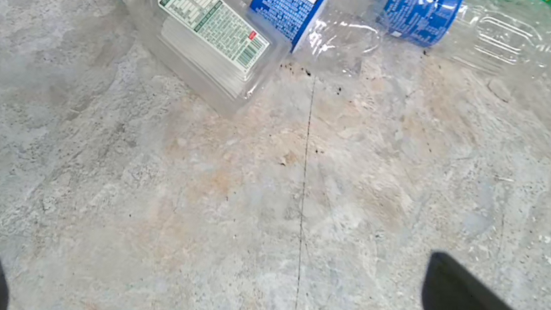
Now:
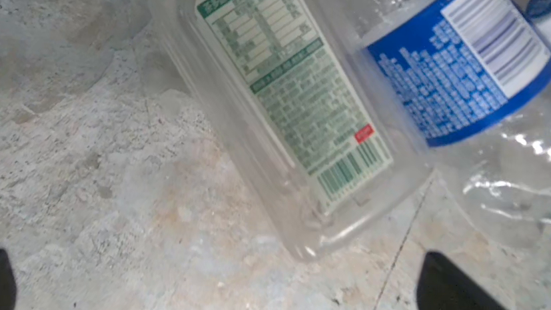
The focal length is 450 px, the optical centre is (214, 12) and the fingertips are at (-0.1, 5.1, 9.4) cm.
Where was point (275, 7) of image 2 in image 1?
out of view
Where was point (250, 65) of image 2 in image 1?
[191, 20]
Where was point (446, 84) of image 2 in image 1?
[286, 8]
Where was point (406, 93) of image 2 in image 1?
[273, 21]
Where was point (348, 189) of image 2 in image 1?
[252, 61]
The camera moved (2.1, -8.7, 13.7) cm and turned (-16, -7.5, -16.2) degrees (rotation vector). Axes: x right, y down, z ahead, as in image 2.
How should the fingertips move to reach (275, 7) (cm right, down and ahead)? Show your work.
In image 1: out of view, so can't triangulate
Depth ≈ 14.0 cm
Right of the camera = (x − centre x) × depth / focal length = (275 − 214) × 14.0 / 450 = 1.9 cm
Down from the camera = (y − centre y) × depth / focal length = (7 − 12) × 14.0 / 450 = -0.2 cm
From the fingertips = (right, down, depth) − fingertips = (1.9, -0.2, 14.0) − (-0.1, 5.1, 9.4) = (2.0, -5.3, 4.6) cm
Between the fingers? no
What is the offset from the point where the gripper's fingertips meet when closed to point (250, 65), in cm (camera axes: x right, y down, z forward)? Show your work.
In image 1: (191, 20)
Lens distortion: small
Without the rotation = (191, 20) rotated by (16, 7.5, 16.2) degrees = (267, -106)
Shift in y = -106 − 65 = -171 px
Pixels from centre = -106 − 12 = -118 px
Depth = (focal length × move down − pixels from centre × move ahead) / shift = (450 × (-8.7) − (-118) × 13.7) / (-171) = (-3915 − (-1616.6)) / (-171) = -2298.4 / (-171) = 13.4 cm
Right of the camera = (x − centre x) × depth / focal length = (250 − 214) × 13.4 / 450 = 1.1 cm
Down from the camera = (y − centre y) × depth / focal length = (65 − 12) × 13.4 / 450 = 1.6 cm
From the fingertips = (right, down, depth) − fingertips = (1.1, 1.6, 13.4) − (-0.1, 5.1, 9.4) = (1.2, -3.5, 4.0) cm
Between the fingers? no
